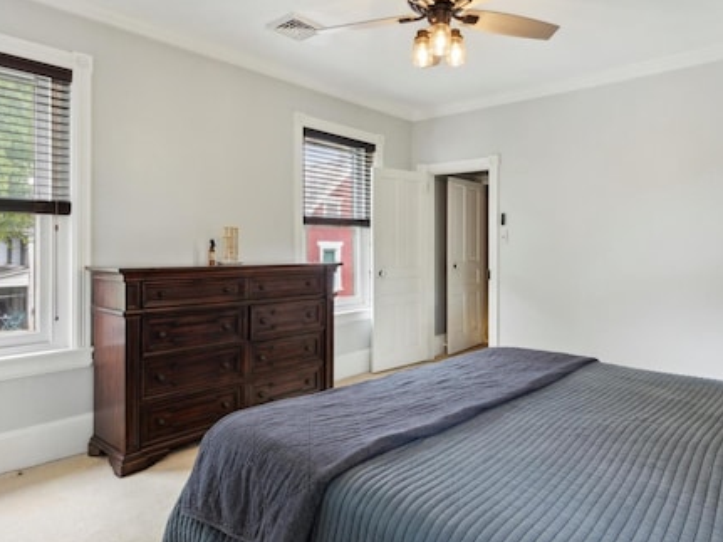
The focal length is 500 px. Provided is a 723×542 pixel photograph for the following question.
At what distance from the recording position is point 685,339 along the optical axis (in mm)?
3488

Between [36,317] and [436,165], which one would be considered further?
[436,165]

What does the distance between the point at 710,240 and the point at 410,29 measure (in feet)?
8.33

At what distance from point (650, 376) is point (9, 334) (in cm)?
322

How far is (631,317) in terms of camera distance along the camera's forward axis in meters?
3.73

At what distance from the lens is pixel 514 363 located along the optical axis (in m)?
2.19

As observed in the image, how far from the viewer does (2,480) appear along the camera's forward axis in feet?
8.95

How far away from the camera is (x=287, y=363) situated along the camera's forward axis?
135 inches

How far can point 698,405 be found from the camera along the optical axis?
5.39 ft

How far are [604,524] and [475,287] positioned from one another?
4.98 m

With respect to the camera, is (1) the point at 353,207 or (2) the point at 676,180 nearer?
(2) the point at 676,180

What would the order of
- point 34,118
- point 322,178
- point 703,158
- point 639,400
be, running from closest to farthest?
point 639,400, point 34,118, point 703,158, point 322,178

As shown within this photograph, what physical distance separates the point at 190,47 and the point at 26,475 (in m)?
2.70

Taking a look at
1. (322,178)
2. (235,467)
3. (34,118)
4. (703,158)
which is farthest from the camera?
(322,178)

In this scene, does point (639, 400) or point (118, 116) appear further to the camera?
point (118, 116)

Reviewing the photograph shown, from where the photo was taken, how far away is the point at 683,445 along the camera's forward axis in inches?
51.3

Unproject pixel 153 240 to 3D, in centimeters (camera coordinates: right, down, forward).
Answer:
(-132, -20, 329)

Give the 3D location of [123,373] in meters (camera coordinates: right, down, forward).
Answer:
(-1.24, 0.53, 2.73)

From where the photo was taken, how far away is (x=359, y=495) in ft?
3.73

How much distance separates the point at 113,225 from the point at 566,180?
3381 millimetres

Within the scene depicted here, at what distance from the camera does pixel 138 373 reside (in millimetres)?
2751

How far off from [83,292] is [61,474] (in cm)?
97

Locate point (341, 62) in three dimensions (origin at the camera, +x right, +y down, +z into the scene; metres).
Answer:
(-0.15, -1.58, 3.73)
